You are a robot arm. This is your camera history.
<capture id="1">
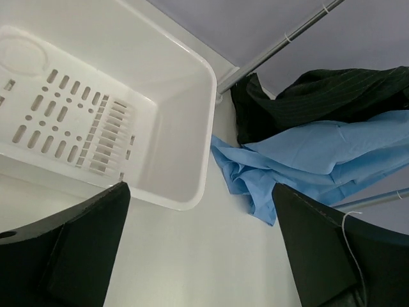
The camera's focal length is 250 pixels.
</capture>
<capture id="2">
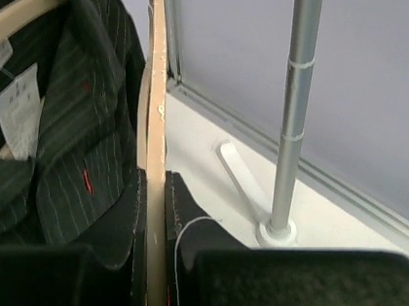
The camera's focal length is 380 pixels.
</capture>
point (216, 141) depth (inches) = 28.6
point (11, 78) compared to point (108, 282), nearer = point (108, 282)
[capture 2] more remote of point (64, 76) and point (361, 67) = point (361, 67)
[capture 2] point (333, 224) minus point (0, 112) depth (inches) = 14.0
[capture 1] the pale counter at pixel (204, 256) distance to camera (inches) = 19.9
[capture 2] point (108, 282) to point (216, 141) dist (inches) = 26.7
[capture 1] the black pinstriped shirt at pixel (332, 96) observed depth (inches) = 15.9
